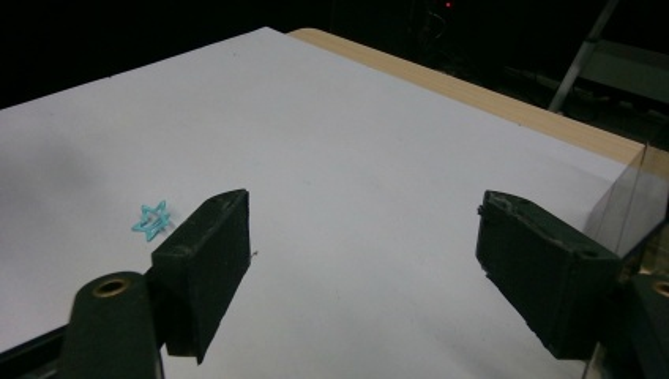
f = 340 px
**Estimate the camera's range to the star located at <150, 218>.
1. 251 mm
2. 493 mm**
1.

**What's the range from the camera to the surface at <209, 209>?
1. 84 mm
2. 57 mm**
1.

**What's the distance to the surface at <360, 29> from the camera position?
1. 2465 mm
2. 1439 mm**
2.

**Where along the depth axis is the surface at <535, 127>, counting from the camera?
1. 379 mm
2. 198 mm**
1.

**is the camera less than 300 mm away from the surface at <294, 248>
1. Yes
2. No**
1.

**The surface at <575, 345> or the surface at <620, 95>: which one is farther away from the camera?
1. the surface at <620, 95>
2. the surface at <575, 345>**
1.

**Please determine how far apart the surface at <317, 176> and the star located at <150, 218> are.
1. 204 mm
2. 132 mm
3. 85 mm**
2.

